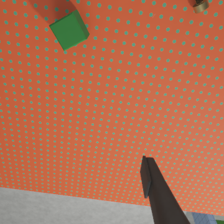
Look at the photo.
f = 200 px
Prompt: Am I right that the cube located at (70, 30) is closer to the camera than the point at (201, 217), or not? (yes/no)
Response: Yes.

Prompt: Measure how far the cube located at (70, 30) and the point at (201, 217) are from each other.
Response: 1800 millimeters.

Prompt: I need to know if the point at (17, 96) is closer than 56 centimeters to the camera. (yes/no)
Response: Yes.

